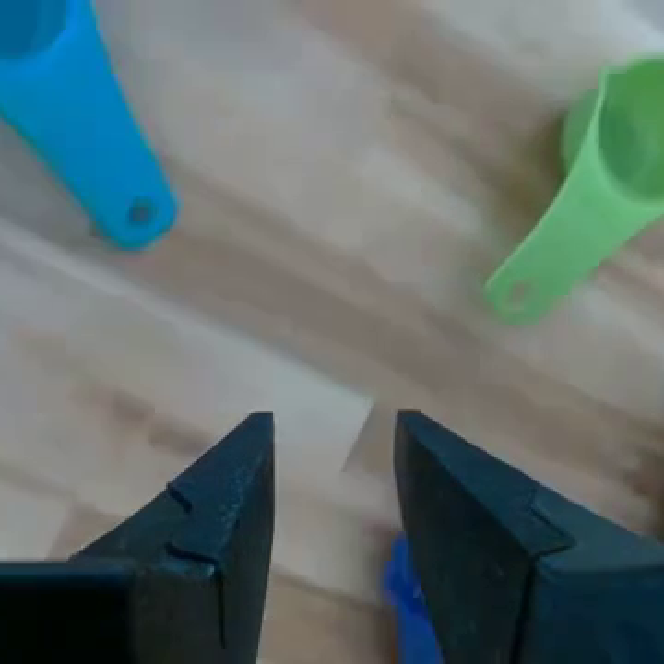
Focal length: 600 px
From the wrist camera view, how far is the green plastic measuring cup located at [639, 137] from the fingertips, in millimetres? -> around 262 millimetres
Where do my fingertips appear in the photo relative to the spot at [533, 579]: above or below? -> above
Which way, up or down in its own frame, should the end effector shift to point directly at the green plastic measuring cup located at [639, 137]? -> up
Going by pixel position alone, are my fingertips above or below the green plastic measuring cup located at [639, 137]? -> below
